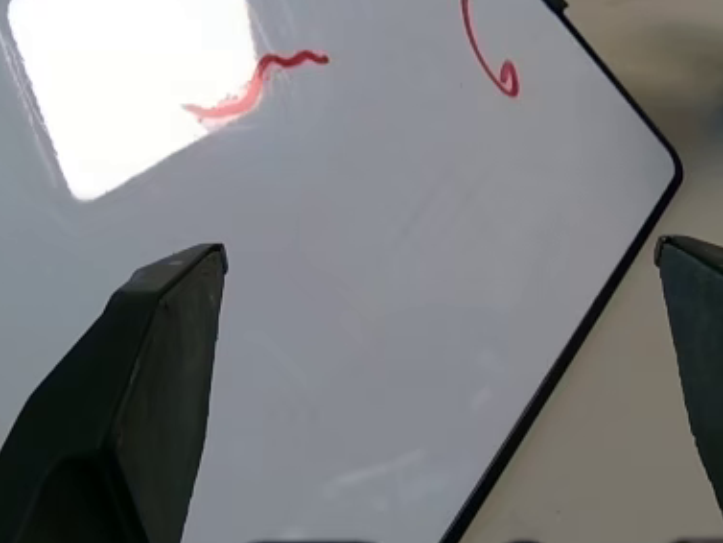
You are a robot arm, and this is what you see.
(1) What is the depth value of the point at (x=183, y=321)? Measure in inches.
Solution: Around 4.1 in.
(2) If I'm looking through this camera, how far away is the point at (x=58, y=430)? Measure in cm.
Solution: Roughly 8.0 cm from the viewpoint.
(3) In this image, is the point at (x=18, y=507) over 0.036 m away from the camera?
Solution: Yep
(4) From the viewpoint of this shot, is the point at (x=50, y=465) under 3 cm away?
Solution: Nope
